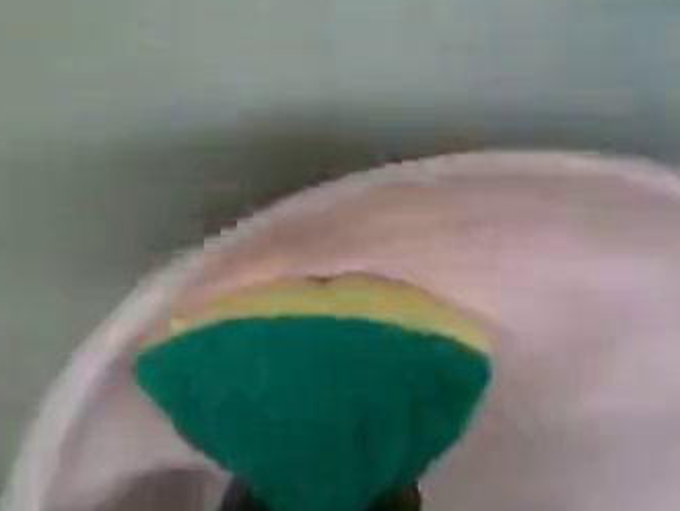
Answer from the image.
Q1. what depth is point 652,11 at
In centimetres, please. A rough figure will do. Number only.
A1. 15

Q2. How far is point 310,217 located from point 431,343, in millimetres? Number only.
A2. 32

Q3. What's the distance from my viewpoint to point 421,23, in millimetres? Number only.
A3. 156

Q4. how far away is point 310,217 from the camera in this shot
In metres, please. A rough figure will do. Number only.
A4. 0.15

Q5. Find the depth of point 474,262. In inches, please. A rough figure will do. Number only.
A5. 6

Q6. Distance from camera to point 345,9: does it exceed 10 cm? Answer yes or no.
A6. yes

